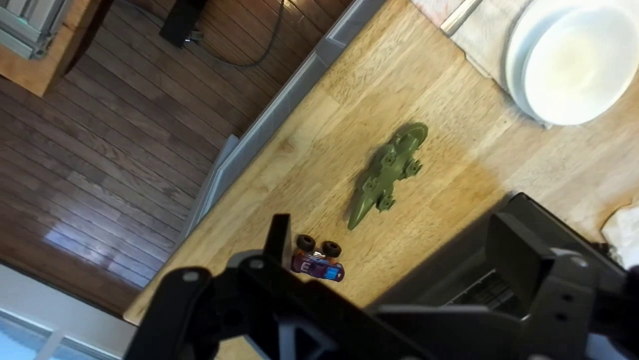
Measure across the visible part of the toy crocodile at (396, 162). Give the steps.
True span: about 16.5 cm
Edges: (348, 226), (425, 125)
Span in the image = sqrt((425 - 348)^2 + (226 - 125)^2) = 127 px
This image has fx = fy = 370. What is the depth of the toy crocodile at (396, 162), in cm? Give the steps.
Depth = focal length * true span / span in the image = 370 * 16.5 / 127 = 48.1 cm
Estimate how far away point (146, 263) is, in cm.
166.2
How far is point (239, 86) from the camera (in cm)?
134.5
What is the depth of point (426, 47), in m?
0.45
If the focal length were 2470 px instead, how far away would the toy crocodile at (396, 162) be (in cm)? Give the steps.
Depth = focal length * true span / span in the image = 2470 * 16.5 / 127 = 320.9 cm
